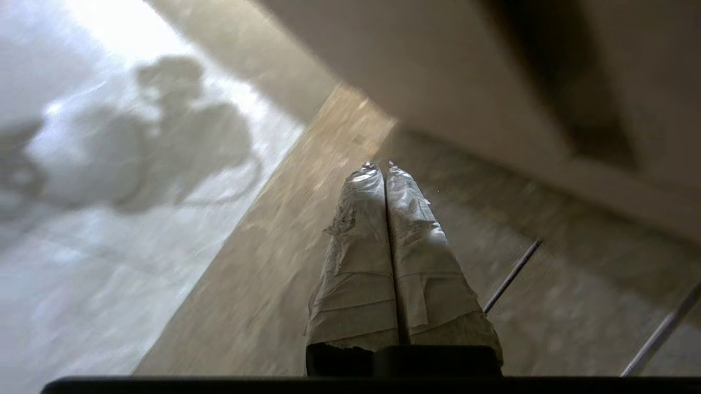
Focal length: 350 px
From the camera, the point at column 178, row 151 is more distant than the point at column 465, row 245 by 218 mm.
From the camera, the point at column 156, row 176 is more distant than the point at column 97, row 36 by 109 mm.
The estimated depth of the point at column 92, row 128 from the camera is 474 mm.
The z-distance from the camera to the point at column 236, row 29 is 505 mm.
